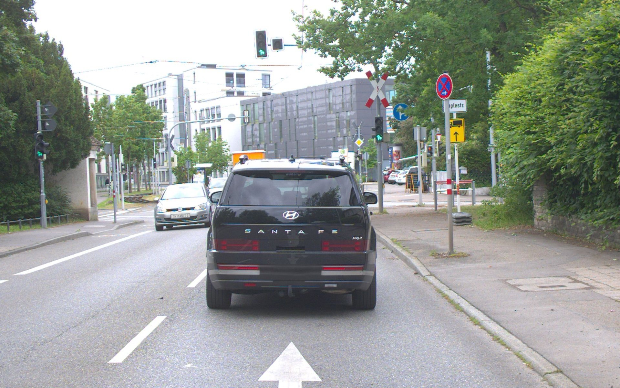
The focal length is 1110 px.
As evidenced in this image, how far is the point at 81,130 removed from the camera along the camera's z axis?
41412mm

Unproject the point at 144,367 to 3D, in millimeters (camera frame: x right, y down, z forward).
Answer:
(-1302, 1399, 8793)

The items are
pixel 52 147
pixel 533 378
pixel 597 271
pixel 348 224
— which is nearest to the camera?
pixel 533 378

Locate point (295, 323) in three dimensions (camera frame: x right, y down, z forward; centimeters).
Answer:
(-13, 138, 1157)

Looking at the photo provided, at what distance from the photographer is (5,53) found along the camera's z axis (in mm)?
28683

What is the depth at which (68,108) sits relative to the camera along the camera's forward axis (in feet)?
133

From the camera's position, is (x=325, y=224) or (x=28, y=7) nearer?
(x=325, y=224)

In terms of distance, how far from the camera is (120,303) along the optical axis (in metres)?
13.3

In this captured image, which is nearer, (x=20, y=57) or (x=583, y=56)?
(x=583, y=56)

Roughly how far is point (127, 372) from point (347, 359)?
183 cm

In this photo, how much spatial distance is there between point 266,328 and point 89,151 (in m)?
32.5

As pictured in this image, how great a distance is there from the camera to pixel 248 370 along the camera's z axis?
8795 mm

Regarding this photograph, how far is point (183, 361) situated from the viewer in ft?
30.3

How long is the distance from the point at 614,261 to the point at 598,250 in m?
1.71

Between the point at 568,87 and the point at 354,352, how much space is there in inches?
370

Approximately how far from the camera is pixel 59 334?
10.8 m

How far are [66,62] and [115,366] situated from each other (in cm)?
3574

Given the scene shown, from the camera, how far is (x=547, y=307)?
1207cm

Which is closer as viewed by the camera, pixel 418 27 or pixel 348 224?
pixel 348 224

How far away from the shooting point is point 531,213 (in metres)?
25.0

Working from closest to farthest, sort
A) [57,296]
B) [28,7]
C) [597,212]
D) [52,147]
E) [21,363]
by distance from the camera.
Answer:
[21,363] < [57,296] < [597,212] < [28,7] < [52,147]

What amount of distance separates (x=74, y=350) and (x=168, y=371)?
1339 mm

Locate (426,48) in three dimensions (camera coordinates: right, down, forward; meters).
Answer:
(3.24, -3.83, 30.27)
